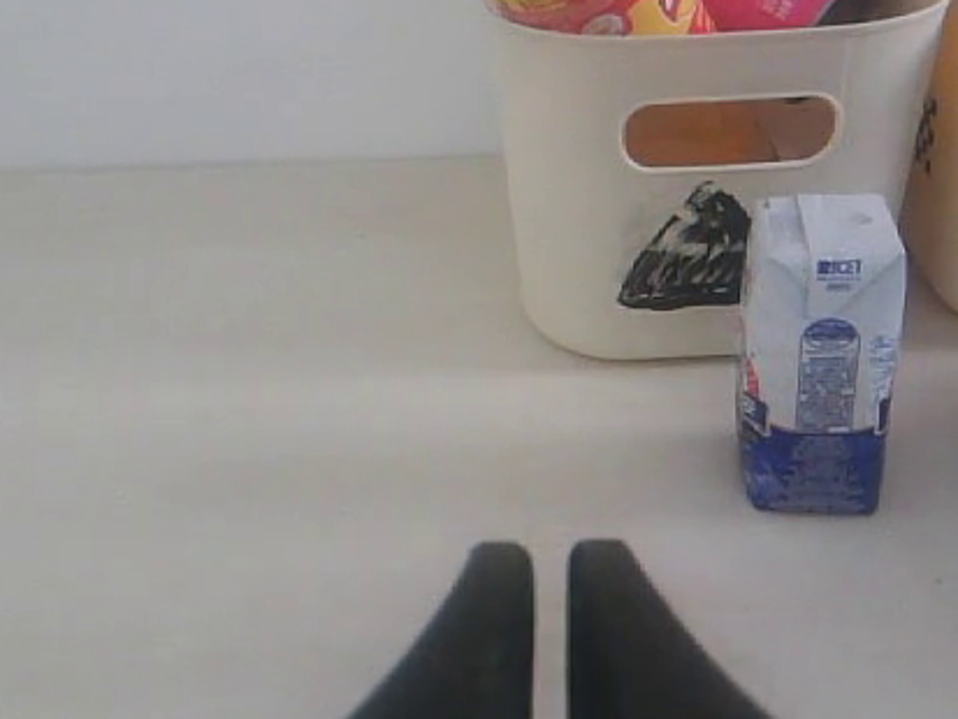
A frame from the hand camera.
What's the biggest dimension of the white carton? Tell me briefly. Probably 0.109 m.
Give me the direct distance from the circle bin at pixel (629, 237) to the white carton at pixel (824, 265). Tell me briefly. Estimated: 0.114 m.
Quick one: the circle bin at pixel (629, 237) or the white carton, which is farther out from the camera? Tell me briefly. The farther one is the circle bin.
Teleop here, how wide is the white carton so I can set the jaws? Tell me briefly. Looks like 0.048 m.
